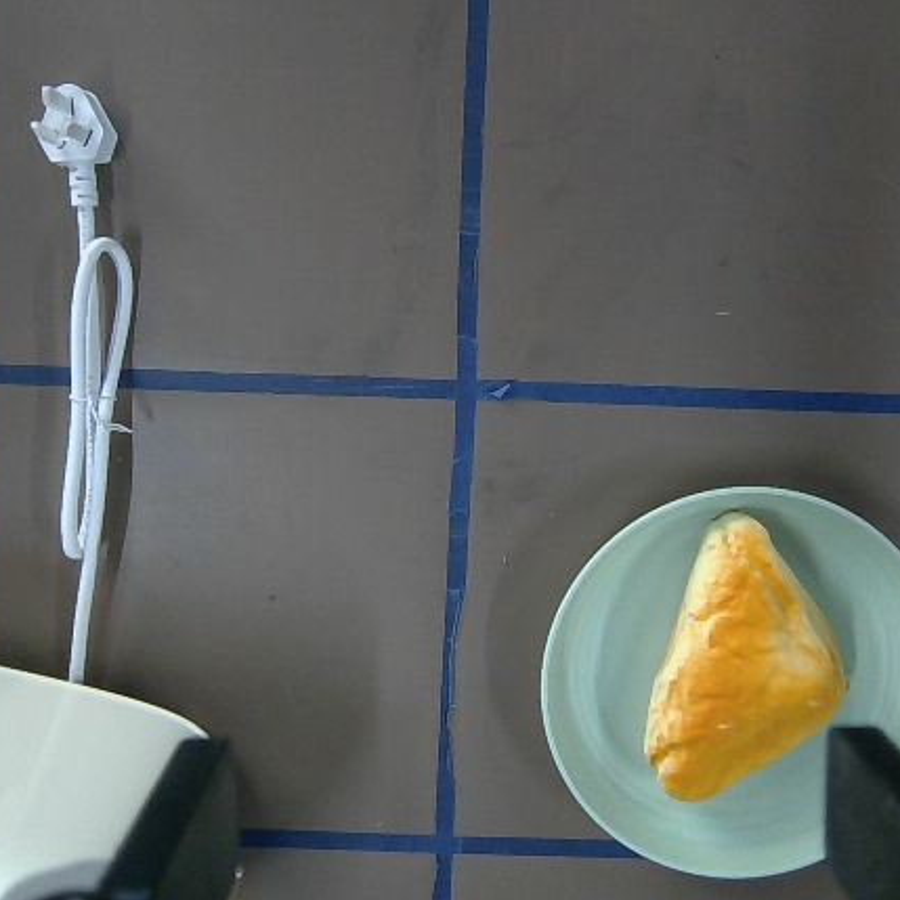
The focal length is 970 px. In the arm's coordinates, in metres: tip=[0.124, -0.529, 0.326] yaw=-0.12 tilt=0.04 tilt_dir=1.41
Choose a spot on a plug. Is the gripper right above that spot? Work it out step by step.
Plug: pixel (76, 133)
Spot straight below the gripper: (477, 485)
Error right in the image ≈ -0.186 m
Error up in the image ≈ 0.173 m
Image right, in the arm's axes = (cos(yaw), sin(yaw)) = (cos(-0.12), sin(-0.12)) = (0.993, -0.120)
Image up, in the arm's axes = (-sin(yaw), cos(yaw)) = (0.120, 0.993)
Move = error right * image right + error up * image up = -0.186 * (0.993, -0.120) + 0.173 * (0.120, 0.993) = (-0.164, 0.194) m
New position = tip + move = (0.124, -0.529) + (-0.164, 0.194) = (-0.040, -0.335) m
Distance to move = sqrt((-0.164)^2 + 0.194^2) = 0.254 m
Lined up (within 0.02 m)? 0.254 >= 0.02, so no
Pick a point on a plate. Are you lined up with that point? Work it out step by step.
Plate: pixel (762, 829)
Spot straight below the gripper: (477, 485)
Error right in the image ≈ 0.144 m
Error up in the image ≈ -0.180 m
Image right, in the arm's axes = (cos(yaw), sin(yaw)) = (cos(-0.12), sin(-0.12)) = (0.993, -0.120)
Image up, in the arm's axes = (-sin(yaw), cos(yaw)) = (0.120, 0.993)
Move = error right * image right + error up * image up = 0.144 * (0.993, -0.120) + (-0.180) * (0.120, 0.993) = (0.121, -0.196) m
New position = tip + move = (0.124, -0.529) + (0.121, -0.196) = (0.245, -0.725) m
Distance to move = sqrt(0.121^2 + (-0.196)^2) = 0.230 m
Lined up (within 0.02 m)? 0.230 >= 0.02, so no
